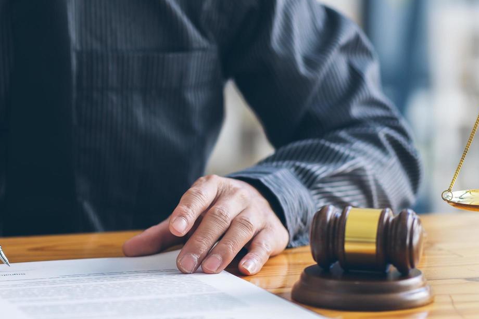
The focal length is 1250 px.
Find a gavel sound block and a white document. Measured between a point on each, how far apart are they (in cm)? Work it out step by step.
Gavel sound block: pixel (364, 260), depth ≈ 84.1 cm
White document: pixel (113, 301), depth ≈ 84.0 cm
Offset in the image plane ≈ 17.1 cm
Depth offset = 84.1 - 84.0 = 0.1 cm
Distance = sqrt(offset in the image plane^2 + depth offset^2) = sqrt(17.1^2 + 0.1^2) = 17.1 cm
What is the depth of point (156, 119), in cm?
135.1
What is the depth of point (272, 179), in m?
1.092
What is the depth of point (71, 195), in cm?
129.3
